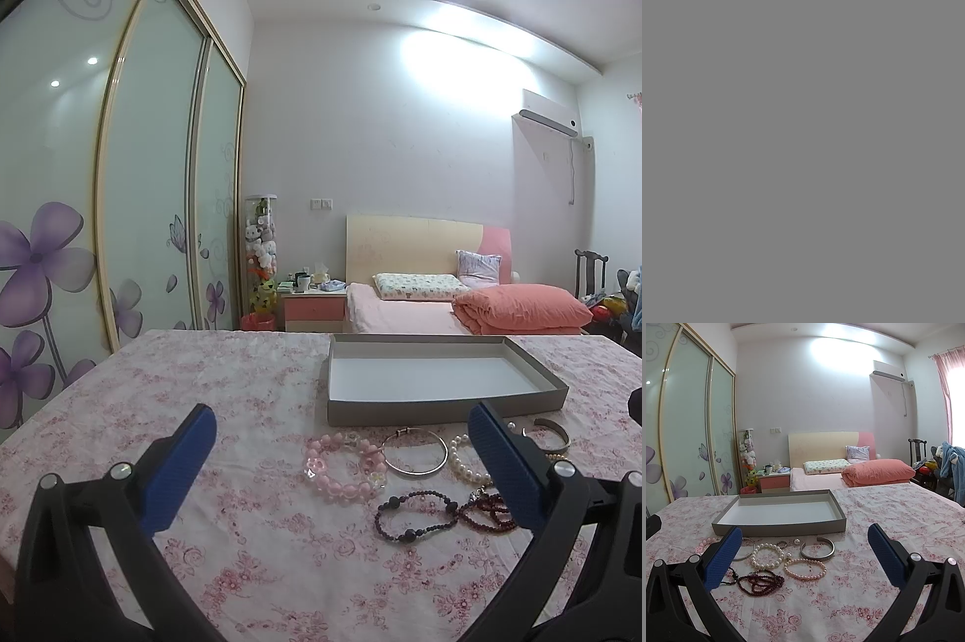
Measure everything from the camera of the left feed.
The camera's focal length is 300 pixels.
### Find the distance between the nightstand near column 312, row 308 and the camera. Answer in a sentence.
The z-distance from the camera to the nightstand near column 312, row 308 is 2.195 m.

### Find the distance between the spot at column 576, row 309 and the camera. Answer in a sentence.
The z-distance from the camera to the spot at column 576, row 309 is 1.170 m.

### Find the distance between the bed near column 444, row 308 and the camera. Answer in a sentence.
The z-distance from the camera to the bed near column 444, row 308 is 1.817 m.

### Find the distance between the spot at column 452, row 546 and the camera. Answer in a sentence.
The z-distance from the camera to the spot at column 452, row 546 is 0.167 m.

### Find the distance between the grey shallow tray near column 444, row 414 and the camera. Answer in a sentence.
The z-distance from the camera to the grey shallow tray near column 444, row 414 is 0.314 m.

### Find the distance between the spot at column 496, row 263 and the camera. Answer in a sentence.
The z-distance from the camera to the spot at column 496, row 263 is 2.243 m.

